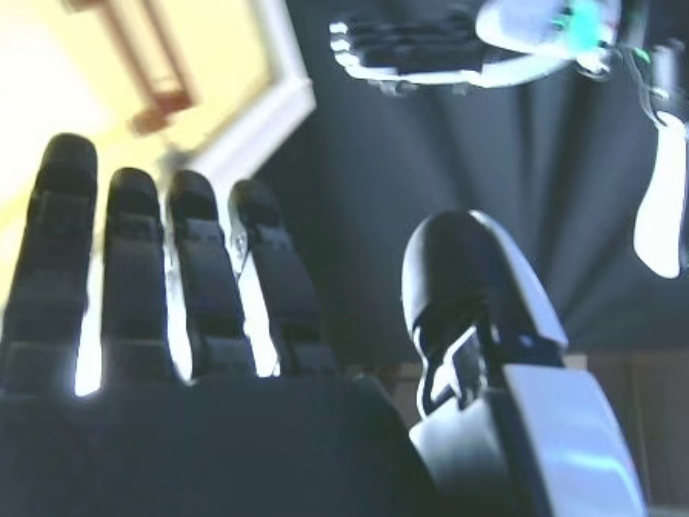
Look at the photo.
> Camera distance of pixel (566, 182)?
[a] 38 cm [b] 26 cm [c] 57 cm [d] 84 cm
d
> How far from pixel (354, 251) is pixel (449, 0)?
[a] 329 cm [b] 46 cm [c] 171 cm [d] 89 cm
b
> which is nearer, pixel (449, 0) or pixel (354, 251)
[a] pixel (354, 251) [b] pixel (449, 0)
b
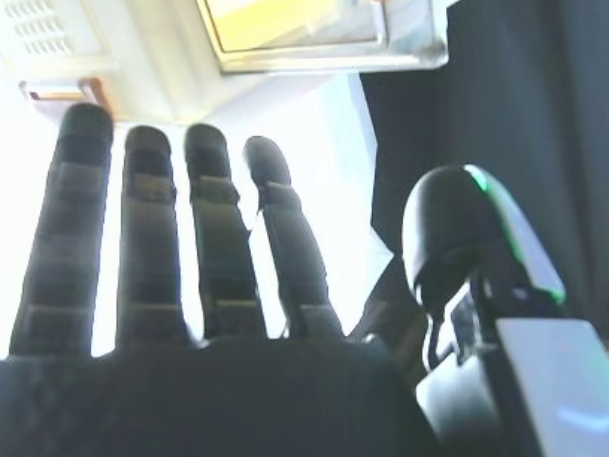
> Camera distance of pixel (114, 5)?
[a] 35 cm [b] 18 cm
b
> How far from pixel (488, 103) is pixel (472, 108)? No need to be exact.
3 cm
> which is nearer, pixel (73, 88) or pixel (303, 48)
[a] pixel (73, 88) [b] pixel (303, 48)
b
